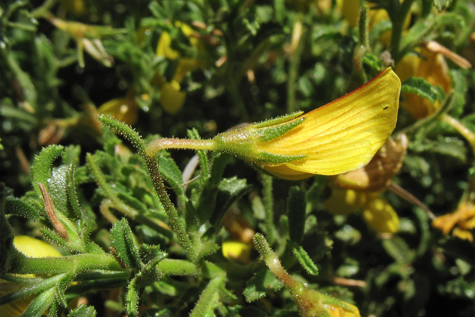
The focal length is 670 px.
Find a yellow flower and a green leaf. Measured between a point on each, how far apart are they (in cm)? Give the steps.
Yellow flower: at (312, 134), depth ≈ 5.9 cm
Green leaf: at (211, 187), depth ≈ 6.3 cm
Difference in the image plane ≈ 1.0 cm
Depth difference = 6.3 - 5.9 = 0.4 cm
Distance = √(difference in the image plane² + depth difference²) = √(1.0² + 0.4²) = 1.1 cm
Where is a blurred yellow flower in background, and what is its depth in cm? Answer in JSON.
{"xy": [182, 69], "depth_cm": 8.8}
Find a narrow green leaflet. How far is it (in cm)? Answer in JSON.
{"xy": [296, 213], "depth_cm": 6.7}
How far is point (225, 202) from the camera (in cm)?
6.6
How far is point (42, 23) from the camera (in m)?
0.104
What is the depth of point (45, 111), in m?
0.097
